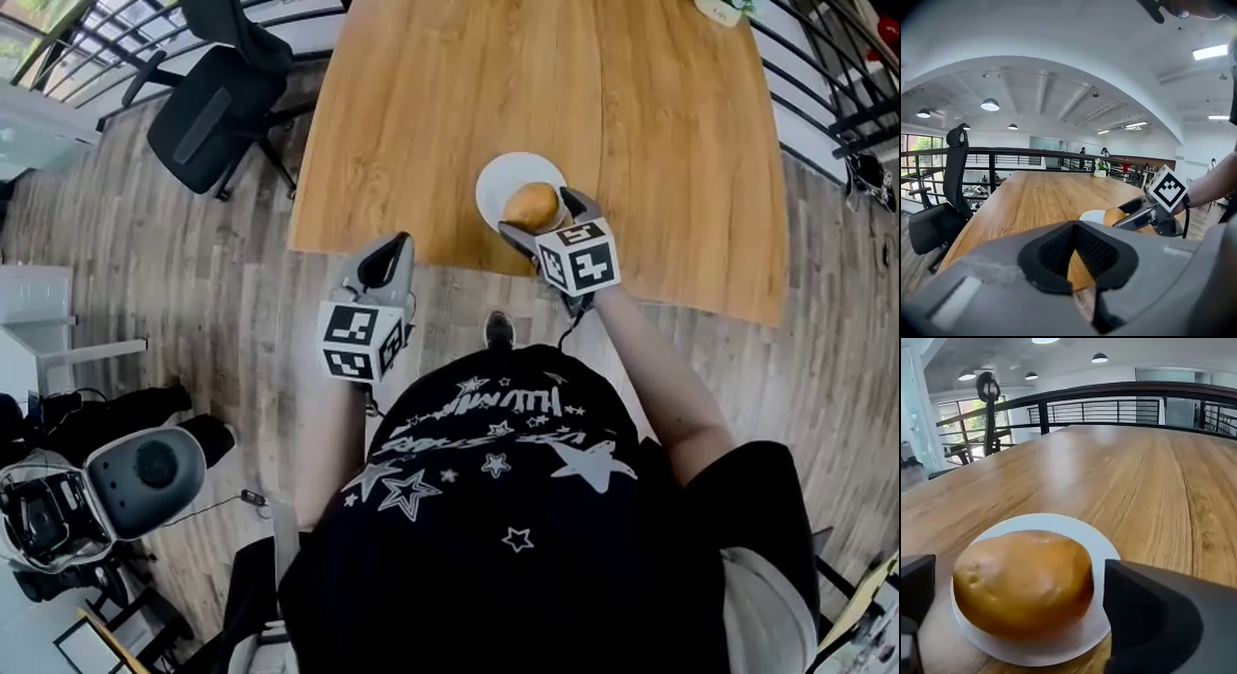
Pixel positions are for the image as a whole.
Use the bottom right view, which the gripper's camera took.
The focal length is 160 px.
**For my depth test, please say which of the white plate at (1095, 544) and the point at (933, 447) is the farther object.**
The point at (933, 447).

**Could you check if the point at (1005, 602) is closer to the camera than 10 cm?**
Yes

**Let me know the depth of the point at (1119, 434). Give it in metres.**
0.612 m, roughly.

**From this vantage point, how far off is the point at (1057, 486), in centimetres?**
Depth: 28.5 cm.

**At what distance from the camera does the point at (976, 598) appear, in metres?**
Roughly 0.069 m.

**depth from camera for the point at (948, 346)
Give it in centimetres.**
I'd say 225.4 cm.

